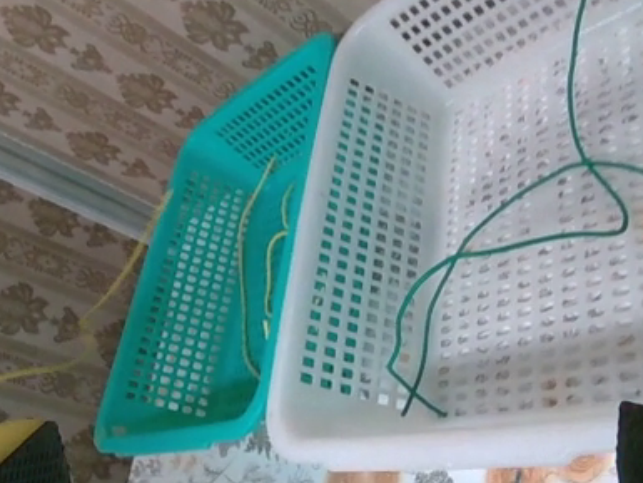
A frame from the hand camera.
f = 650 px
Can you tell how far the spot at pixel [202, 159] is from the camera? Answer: 728 millimeters
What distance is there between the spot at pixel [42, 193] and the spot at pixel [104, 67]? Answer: 233 millimeters
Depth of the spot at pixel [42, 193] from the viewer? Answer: 868 millimeters
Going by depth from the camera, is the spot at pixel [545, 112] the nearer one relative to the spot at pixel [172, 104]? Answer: yep
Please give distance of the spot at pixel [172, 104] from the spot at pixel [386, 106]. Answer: 333 millimeters
